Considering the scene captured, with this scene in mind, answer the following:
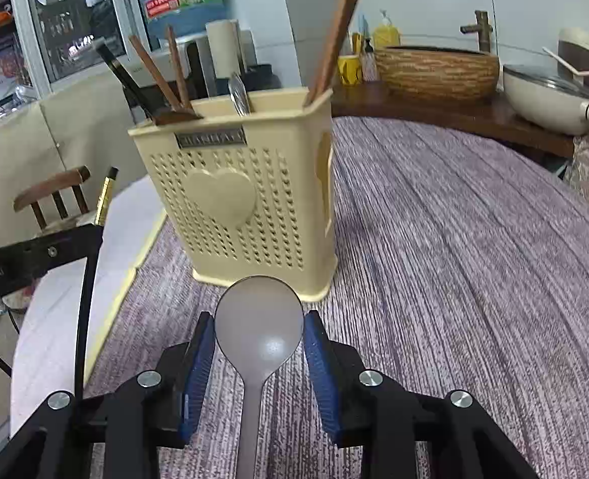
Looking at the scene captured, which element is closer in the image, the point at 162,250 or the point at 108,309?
the point at 108,309

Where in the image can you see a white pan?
(550, 100)

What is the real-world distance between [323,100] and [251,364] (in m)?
0.151

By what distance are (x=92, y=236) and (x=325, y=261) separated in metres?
0.167

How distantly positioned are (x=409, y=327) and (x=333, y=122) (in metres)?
0.499

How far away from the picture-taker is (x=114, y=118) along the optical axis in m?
0.855

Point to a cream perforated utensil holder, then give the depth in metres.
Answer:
(237, 201), 0.204 metres

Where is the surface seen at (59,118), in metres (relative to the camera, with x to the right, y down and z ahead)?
(-0.703, -0.377, 0.692)

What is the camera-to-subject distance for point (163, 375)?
7.6 cm

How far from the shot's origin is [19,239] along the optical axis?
66.7cm

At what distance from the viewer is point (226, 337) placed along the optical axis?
0.118 meters

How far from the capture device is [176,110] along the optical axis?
0.166 m

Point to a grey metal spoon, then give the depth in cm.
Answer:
(252, 420), 9.9 cm

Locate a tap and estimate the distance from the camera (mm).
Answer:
[484, 33], 683 mm

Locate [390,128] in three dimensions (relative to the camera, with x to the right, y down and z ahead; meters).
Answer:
(0.191, -0.213, 0.557)

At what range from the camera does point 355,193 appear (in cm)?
37.5

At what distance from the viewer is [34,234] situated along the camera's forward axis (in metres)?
0.708

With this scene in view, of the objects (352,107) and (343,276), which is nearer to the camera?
(343,276)

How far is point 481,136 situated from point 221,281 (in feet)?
2.193

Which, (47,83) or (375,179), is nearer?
(375,179)

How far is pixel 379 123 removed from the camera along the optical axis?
58.3 centimetres

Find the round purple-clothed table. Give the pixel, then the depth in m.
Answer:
[460, 269], 0.253 m
